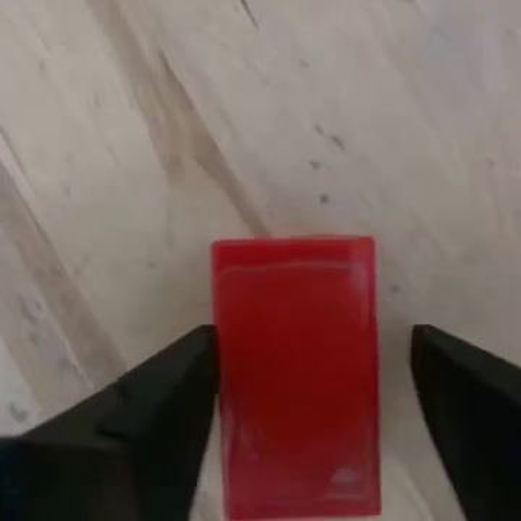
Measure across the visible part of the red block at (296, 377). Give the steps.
True span ≈ 3.4 cm
Opposite edges: (221, 380), (377, 375)
Span in the image = √((377 − 221)² + (380 − 375)²) = 156 px
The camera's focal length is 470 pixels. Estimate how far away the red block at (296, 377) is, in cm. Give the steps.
Depth = focal length × true span ÷ span in the image = 470 × 3.4 ÷ 156 = 10.2 cm
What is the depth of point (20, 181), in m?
0.115
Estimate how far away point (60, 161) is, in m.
0.115
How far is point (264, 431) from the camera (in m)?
0.102
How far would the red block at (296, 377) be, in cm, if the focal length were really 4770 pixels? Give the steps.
Depth = focal length × true span ÷ span in the image = 4770 × 3.4 ÷ 156 = 104.0 cm
